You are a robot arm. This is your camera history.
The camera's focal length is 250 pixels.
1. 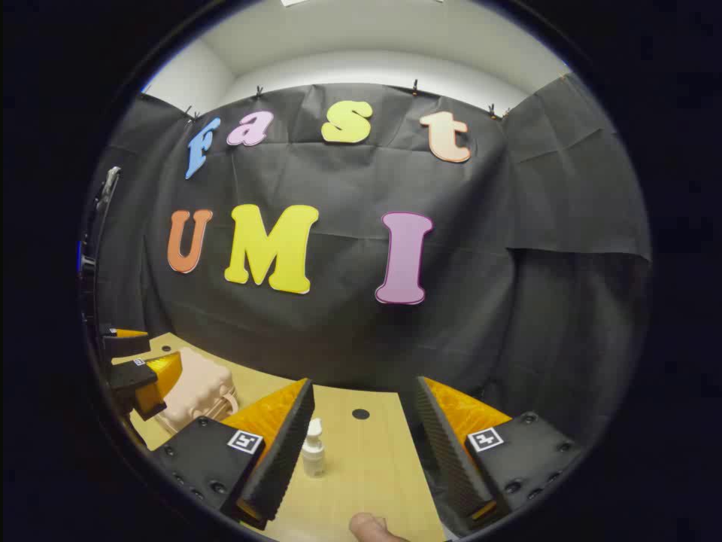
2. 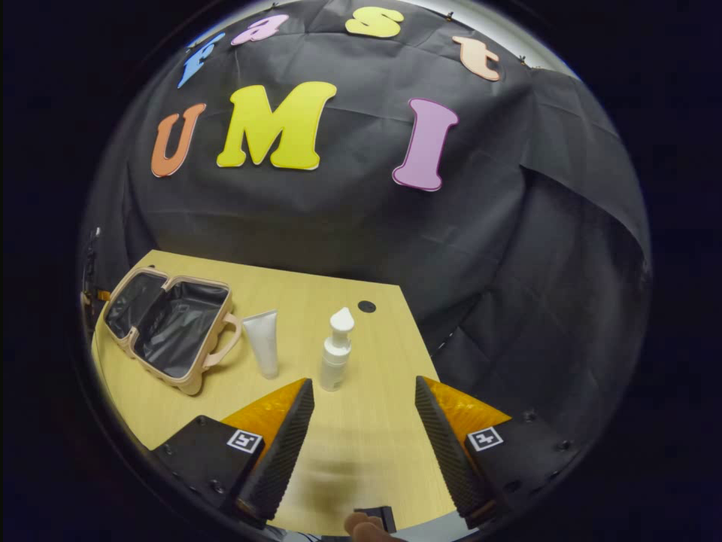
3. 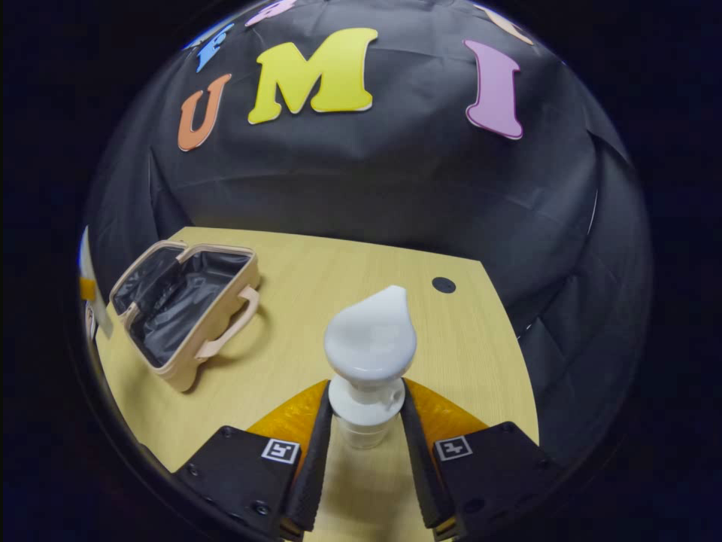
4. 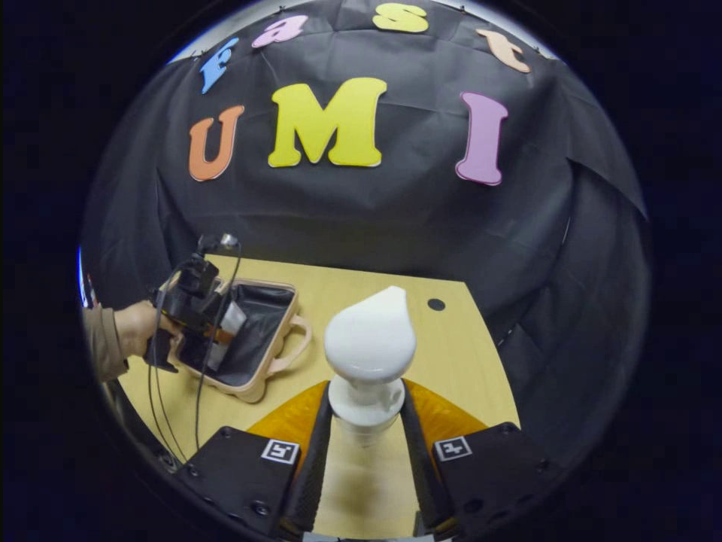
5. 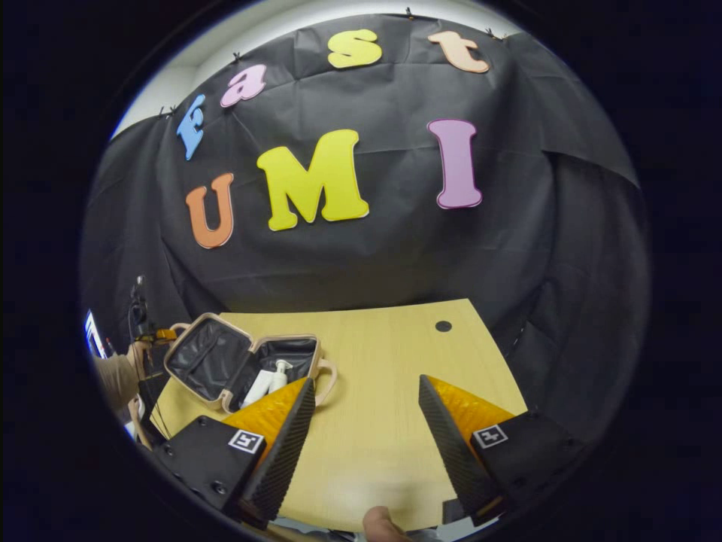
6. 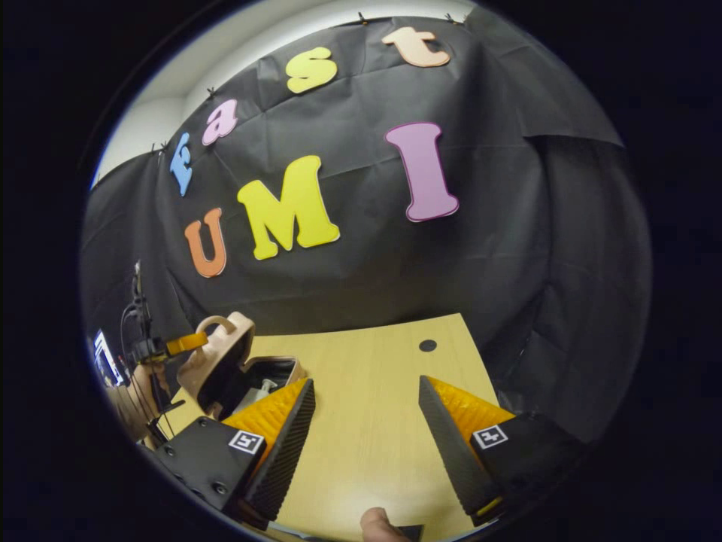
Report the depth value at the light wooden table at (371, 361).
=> 67.5 centimeters.
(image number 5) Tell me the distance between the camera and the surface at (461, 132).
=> 59.8 centimeters.
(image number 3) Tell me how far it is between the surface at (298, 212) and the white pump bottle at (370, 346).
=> 63.3 centimeters.
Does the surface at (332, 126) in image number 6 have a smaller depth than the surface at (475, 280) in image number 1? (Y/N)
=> Y.
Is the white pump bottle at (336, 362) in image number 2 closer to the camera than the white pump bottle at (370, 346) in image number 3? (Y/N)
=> N.
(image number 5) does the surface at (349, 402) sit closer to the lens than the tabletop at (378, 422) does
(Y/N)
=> N.
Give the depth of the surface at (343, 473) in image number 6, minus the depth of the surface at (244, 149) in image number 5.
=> -35.6 centimeters.
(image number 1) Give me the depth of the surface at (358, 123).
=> 75.6 centimeters.
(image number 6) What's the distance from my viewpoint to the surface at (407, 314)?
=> 81.8 centimeters.
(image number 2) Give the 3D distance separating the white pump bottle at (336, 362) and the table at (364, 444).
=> 17.4 centimeters.
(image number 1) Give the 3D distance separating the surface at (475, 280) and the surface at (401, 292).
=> 26.4 centimeters.
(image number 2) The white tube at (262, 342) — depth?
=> 32.6 centimeters.
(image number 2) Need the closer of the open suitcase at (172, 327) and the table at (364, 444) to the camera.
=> The table.
